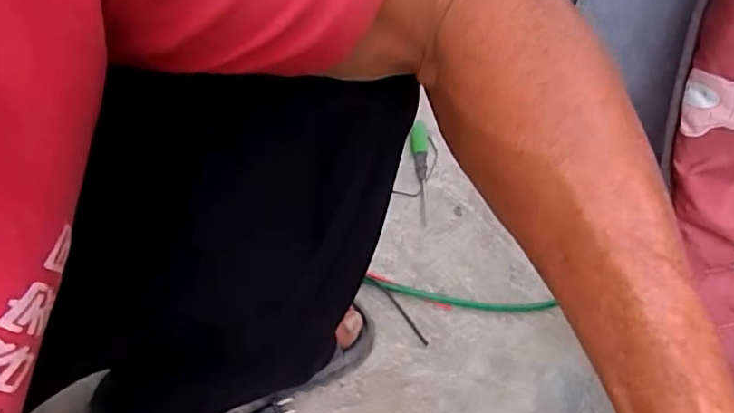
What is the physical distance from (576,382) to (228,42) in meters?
0.659

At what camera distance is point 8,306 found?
205 mm

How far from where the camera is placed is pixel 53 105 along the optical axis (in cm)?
18.6

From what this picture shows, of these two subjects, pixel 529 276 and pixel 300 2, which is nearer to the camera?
pixel 300 2

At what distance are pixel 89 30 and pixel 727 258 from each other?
0.464 m

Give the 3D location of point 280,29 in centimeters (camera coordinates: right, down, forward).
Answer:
(-3.0, -6.3, 22.0)

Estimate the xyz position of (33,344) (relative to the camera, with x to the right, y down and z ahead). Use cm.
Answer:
(-11.5, 4.9, 21.9)

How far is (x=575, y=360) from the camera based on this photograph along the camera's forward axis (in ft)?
2.424

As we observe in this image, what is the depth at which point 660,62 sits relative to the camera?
18.69 inches

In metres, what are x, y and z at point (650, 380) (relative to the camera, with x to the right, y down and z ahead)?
(0.101, 0.062, 0.200)

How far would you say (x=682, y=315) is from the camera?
0.201 meters

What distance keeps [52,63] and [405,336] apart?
1.897ft

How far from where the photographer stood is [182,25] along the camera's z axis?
0.211m

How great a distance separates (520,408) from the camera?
680 millimetres

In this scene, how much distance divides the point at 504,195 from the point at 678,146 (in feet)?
0.773

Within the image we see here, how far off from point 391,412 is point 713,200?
1.313 feet

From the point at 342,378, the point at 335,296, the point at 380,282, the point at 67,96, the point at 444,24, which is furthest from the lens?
the point at 380,282

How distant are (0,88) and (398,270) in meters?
0.615

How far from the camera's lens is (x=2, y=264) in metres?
0.200

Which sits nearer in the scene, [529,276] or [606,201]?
[606,201]

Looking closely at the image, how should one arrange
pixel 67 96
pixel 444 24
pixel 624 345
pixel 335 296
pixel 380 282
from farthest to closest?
pixel 380 282
pixel 335 296
pixel 444 24
pixel 624 345
pixel 67 96

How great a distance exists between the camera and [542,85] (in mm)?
234

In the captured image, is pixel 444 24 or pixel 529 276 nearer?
pixel 444 24
